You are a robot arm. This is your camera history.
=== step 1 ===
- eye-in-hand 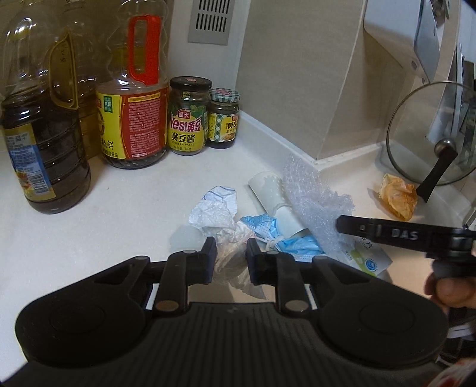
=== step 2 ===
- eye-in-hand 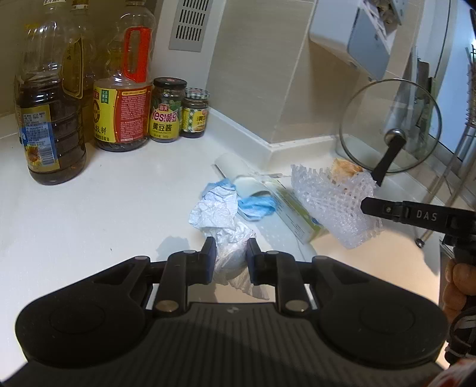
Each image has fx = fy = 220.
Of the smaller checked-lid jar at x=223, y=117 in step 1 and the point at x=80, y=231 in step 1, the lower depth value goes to the point at x=80, y=231 in step 1.
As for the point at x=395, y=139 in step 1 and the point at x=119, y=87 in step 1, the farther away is the point at x=395, y=139 in step 1.
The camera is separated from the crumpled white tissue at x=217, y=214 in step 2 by 17 cm.
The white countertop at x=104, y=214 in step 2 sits 25 cm from the camera.
